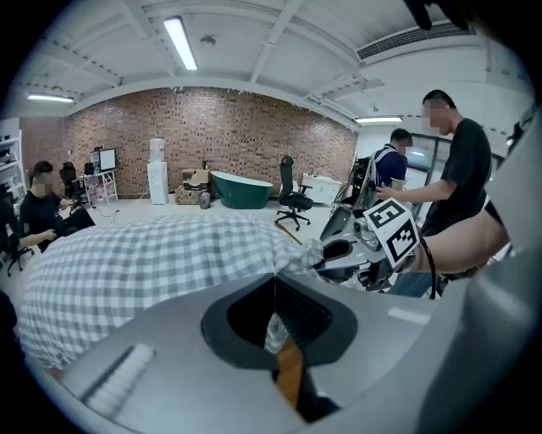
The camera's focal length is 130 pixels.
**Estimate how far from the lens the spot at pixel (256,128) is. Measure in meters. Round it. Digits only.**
2.6

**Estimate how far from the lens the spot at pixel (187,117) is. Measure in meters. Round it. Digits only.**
2.0

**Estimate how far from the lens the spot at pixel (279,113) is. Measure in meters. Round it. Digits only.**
2.6

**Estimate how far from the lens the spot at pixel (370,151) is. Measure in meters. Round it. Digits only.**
3.3

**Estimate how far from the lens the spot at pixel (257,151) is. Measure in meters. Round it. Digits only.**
2.7

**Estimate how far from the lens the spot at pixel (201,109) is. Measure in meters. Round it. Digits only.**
2.0

